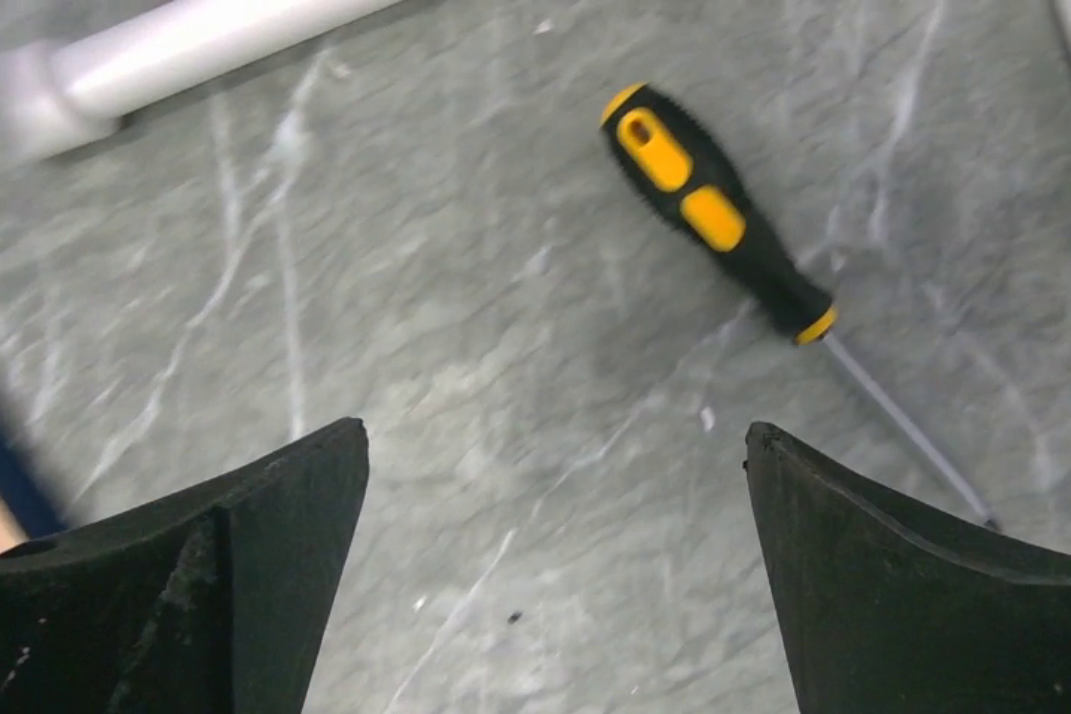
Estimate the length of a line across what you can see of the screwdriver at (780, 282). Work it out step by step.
Real span ≈ 20.0 cm
Edge pixels: (614, 97), (995, 521)
Span in pixels = √((995 − 614)² + (521 − 97)²) = 570 px
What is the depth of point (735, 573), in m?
0.237
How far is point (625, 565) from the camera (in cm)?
23.9
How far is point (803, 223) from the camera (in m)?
0.229
